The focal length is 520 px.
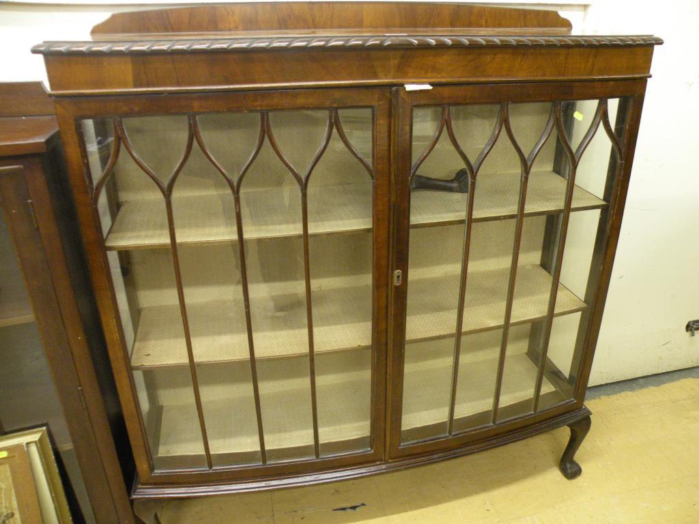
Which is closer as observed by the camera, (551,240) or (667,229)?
(551,240)

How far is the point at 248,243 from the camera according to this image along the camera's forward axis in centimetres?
90

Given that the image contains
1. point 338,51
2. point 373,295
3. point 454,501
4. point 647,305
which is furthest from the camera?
point 647,305

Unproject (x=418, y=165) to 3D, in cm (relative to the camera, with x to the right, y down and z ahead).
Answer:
(12, -16, 86)

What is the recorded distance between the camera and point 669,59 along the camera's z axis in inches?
48.4

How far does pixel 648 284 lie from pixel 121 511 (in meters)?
1.49

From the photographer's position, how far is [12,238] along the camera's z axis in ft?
2.64

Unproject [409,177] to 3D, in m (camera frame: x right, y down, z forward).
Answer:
(0.10, -0.14, 0.86)

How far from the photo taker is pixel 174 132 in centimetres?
79

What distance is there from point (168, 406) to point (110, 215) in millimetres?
410

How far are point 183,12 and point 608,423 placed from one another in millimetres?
1487

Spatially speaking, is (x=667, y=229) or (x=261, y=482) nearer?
(x=261, y=482)

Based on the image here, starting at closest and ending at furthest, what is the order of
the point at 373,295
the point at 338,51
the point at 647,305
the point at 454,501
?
the point at 338,51, the point at 373,295, the point at 454,501, the point at 647,305

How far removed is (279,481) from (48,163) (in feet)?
2.40

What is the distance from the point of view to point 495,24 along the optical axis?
1.00 m

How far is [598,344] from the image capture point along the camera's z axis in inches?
62.3

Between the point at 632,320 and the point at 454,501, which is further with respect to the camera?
the point at 632,320

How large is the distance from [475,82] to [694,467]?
46.7 inches

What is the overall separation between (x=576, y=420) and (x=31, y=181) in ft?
3.98

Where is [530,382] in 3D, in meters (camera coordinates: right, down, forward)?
(0.41, 0.27, 1.17)

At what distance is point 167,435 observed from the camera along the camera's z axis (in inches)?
41.1

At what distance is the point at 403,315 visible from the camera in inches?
38.3

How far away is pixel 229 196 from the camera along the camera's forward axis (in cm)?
86
